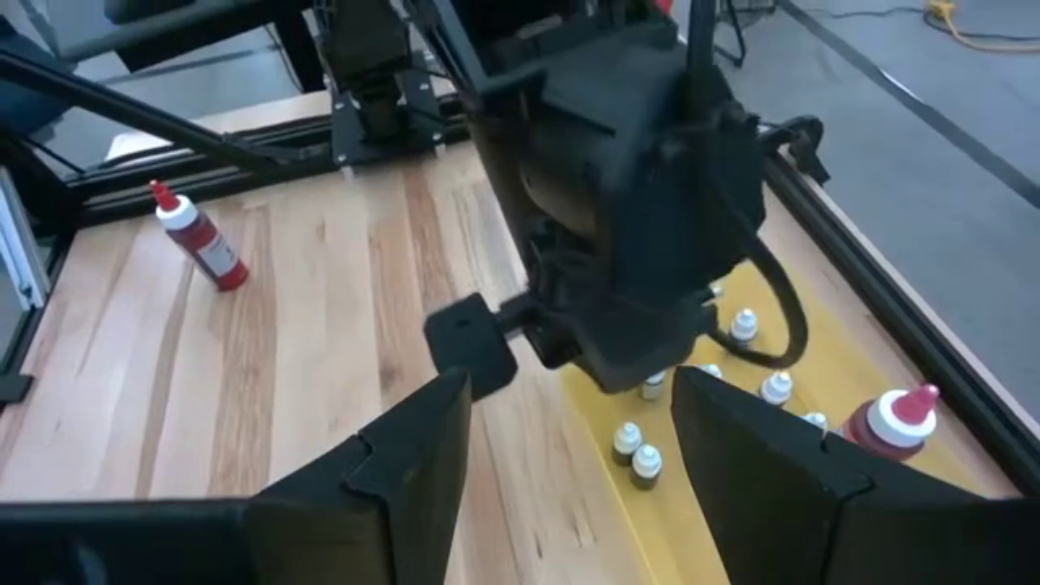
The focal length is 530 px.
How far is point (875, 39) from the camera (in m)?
2.220
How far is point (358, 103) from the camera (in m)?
0.564
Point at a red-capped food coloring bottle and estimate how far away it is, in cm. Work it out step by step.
Pixel: (189, 226)
Edge pixels: (151, 187), (241, 283)
Size in pixels = sqrt((241 - 151)^2 + (283 - 187)^2) = 132 px
True size: about 11.3 cm
Distance from the camera = focal length * true size / size in pixels = 530 * 11.3 / 132 = 45.4 cm
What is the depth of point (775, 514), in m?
0.071
